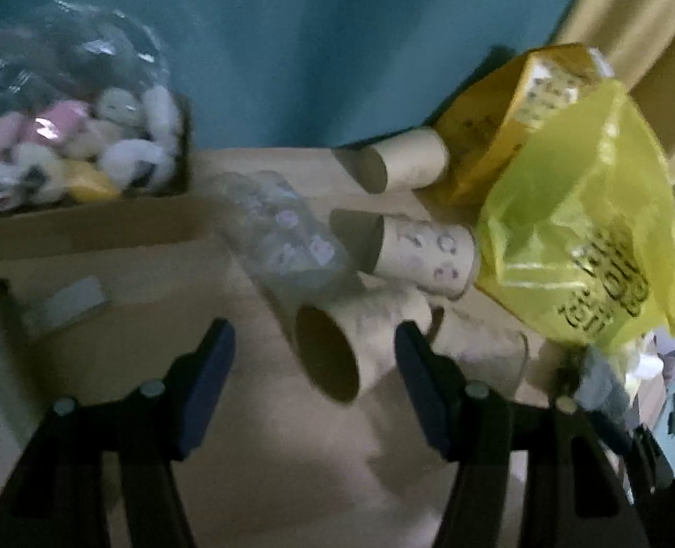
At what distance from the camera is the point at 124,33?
0.14m

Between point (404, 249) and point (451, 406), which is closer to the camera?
point (451, 406)

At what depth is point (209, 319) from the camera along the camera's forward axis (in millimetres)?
213

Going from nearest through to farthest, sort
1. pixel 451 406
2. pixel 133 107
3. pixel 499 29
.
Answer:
1. pixel 451 406
2. pixel 133 107
3. pixel 499 29

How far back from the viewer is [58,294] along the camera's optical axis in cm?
17.1

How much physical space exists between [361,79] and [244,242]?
197mm

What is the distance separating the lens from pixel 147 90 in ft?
0.59

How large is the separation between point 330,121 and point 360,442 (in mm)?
310

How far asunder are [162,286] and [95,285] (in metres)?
0.05

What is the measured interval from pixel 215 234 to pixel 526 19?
0.38 metres

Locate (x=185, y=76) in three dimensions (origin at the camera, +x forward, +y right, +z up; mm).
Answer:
(233, -140, 183)

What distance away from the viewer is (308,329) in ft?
0.70

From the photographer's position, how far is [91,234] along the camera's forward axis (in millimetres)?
182

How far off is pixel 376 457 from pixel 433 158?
0.28 m

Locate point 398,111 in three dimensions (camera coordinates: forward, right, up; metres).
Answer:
(0.321, 0.071, 0.178)

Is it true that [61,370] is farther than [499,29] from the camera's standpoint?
No

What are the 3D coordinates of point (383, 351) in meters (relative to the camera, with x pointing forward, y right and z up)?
(0.184, 0.027, -0.045)

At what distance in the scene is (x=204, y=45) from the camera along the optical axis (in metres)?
0.22

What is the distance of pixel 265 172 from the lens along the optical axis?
11.43 inches

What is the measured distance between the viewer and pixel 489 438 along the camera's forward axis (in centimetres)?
6.9

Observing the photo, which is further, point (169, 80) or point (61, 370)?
point (169, 80)

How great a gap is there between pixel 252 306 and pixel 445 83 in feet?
0.97

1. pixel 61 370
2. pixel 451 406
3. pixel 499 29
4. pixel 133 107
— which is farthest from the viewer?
pixel 499 29
